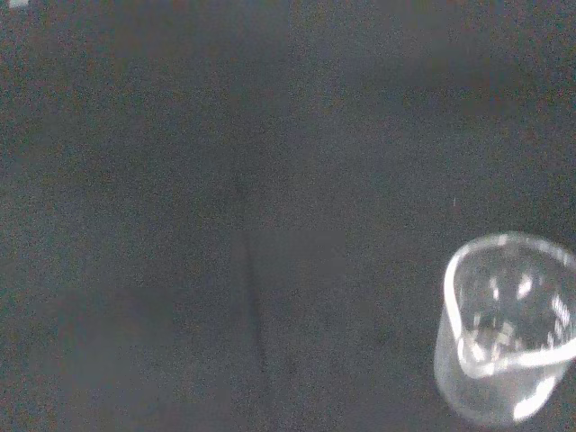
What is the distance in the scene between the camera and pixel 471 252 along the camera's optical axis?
0.760 ft

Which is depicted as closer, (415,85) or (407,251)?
(407,251)

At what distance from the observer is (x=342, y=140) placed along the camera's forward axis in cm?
37.9

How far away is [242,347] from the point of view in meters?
0.29

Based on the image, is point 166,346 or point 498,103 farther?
point 498,103

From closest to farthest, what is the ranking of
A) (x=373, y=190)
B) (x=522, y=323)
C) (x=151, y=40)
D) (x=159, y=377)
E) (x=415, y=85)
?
(x=522, y=323) → (x=159, y=377) → (x=373, y=190) → (x=415, y=85) → (x=151, y=40)

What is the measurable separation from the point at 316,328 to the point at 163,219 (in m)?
0.13

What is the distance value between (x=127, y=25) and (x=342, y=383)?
1.265ft

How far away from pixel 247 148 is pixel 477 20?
220 millimetres

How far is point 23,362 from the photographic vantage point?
0.30 meters

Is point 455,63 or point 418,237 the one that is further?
point 455,63

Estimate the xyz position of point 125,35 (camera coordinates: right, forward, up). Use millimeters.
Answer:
(-146, 492, 161)

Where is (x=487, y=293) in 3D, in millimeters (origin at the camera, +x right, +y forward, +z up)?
(86, 243, -34)

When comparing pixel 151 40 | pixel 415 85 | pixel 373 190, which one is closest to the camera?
pixel 373 190

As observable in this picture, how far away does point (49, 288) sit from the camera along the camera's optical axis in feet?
1.08

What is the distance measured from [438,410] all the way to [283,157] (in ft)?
0.62

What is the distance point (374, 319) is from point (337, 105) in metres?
0.18

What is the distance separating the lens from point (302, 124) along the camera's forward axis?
1.294ft

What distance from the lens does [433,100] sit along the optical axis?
0.39 m

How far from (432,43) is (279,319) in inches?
10.36

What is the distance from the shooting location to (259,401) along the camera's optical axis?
27.2cm

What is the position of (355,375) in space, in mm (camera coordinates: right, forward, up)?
(32, 274, -79)

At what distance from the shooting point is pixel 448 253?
313 millimetres
